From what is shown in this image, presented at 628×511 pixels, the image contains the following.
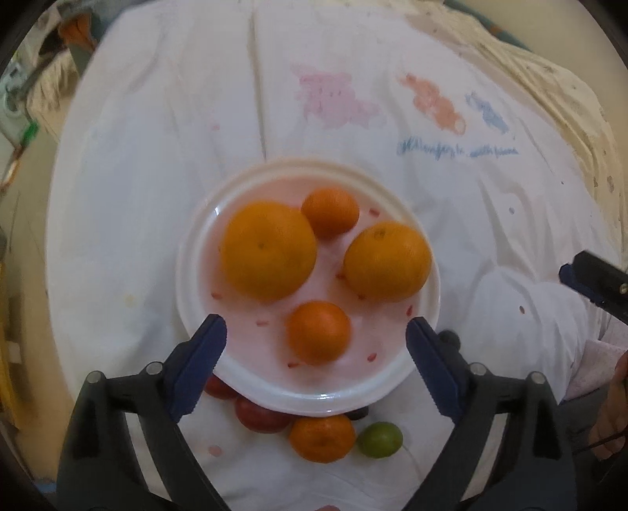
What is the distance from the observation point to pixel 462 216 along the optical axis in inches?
8.80

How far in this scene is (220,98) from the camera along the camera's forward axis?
0.723ft

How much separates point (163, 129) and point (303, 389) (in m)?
0.270

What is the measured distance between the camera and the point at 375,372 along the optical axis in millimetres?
152

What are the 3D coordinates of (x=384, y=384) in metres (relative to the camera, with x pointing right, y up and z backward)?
(0.047, -0.090, -0.142)

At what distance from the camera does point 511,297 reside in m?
0.200

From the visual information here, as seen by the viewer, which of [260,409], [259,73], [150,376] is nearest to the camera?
[150,376]

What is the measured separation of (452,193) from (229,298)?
0.244m

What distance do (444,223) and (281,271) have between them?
0.172 metres

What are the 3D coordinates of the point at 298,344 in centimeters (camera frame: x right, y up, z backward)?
(-1.1, -5.9, -14.7)

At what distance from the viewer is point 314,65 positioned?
0.280 metres

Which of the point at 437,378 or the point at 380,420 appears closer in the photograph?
the point at 437,378

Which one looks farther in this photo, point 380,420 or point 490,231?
point 490,231

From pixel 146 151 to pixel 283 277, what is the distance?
0.186 metres

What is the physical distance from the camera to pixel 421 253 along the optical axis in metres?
0.153

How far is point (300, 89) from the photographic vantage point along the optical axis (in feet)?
0.831

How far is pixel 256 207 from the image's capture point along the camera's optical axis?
5.61 inches

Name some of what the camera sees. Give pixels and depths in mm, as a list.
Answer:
- white plate (196,251): 153 mm
- green fruit (379,439): 126 mm
- red fruit (260,416): 121 mm
